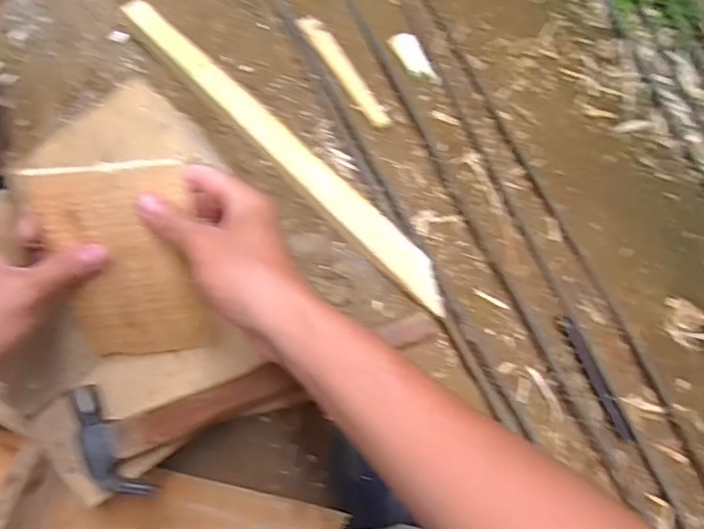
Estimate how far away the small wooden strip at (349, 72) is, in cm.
62.9
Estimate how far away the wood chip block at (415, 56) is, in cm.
65.5
